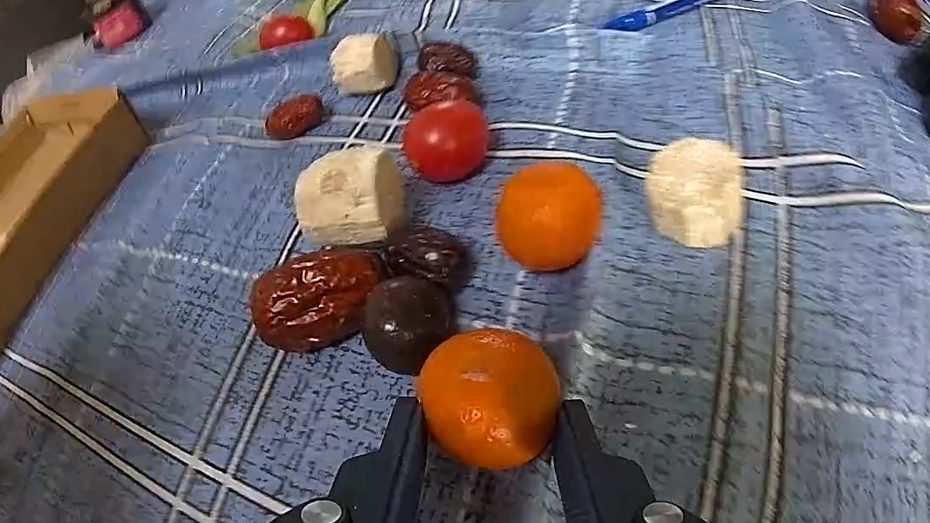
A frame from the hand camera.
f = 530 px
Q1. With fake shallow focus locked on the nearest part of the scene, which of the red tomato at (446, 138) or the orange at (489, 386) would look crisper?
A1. the orange

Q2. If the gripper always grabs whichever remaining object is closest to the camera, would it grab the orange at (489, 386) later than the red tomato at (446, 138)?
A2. no

